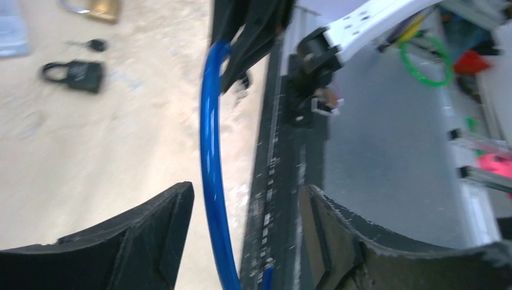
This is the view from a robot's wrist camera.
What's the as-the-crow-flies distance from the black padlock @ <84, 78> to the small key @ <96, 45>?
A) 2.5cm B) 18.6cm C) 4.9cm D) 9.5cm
D
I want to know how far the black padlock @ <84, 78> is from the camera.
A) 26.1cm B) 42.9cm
B
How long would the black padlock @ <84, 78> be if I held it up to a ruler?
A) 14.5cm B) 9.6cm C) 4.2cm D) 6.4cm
B
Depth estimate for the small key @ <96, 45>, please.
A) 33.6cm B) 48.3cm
B
